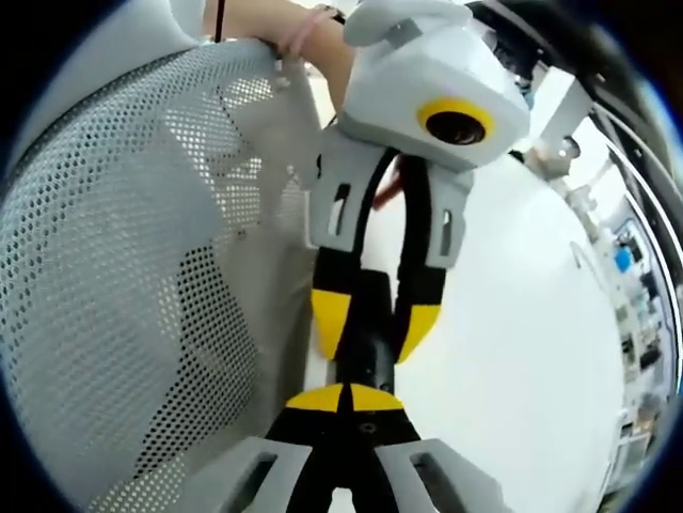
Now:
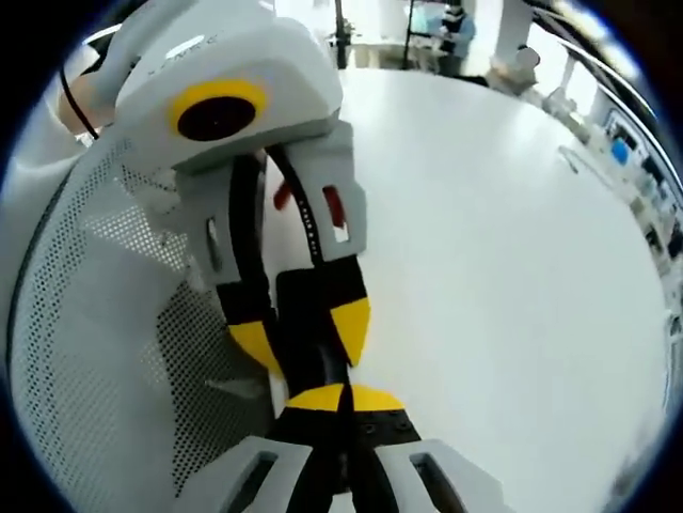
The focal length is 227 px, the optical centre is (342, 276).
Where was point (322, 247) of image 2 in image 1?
[428, 253]
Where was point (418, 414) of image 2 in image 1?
[425, 419]
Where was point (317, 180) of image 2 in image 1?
[444, 201]
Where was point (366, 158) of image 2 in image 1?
hidden
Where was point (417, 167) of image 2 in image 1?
hidden
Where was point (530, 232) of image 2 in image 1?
[531, 302]
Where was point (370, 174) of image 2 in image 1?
hidden
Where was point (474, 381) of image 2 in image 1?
[470, 402]
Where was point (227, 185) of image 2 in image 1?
[378, 165]
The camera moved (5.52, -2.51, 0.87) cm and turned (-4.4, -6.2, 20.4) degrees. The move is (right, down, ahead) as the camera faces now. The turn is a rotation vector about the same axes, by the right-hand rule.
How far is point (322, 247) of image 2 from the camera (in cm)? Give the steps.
In image 1: (428, 253)
Lens distortion: small
Corrected for the turn = (428, 253) rotated by (4.4, 6.2, -20.4) degrees = (441, 199)
Parallax in x = 441 − 322 = 119 px
Pixels from centre = 441 − 342 = 99 px
Depth = (focal length × move right − pixels from centre × move ahead) / parallax = (227 × 5.52 − 99 × 0.87) / 119 = (1253.04 − 86.13) / 119 = 1166.91 / 119 = 9.8 cm
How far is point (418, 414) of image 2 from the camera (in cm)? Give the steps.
In image 1: (425, 419)
Lens distortion: too large to triangulate
Estimated depth ≈ 12.0 cm
